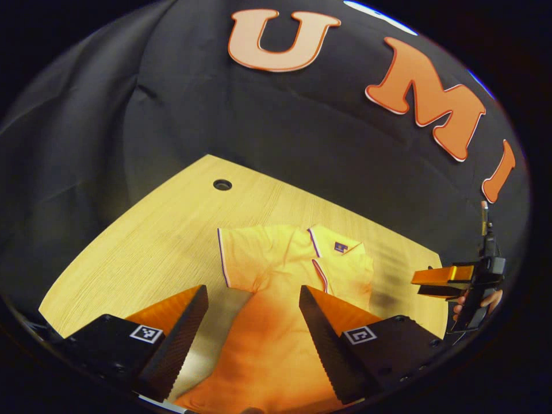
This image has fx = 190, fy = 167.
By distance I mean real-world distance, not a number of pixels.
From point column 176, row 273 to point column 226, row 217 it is 0.19m.
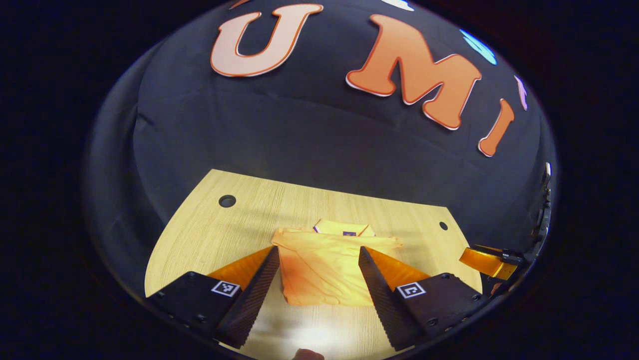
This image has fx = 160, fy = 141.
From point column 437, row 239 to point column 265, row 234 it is 0.59m.
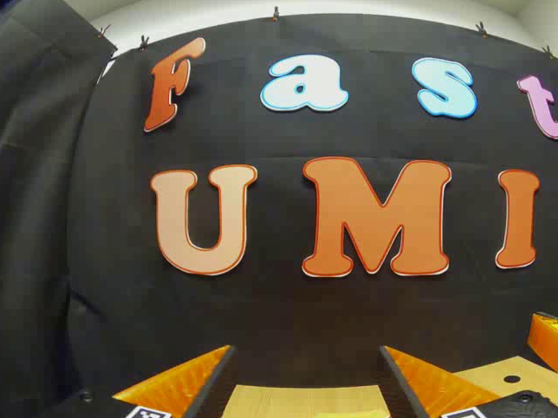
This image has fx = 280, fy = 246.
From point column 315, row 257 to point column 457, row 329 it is 0.47m.
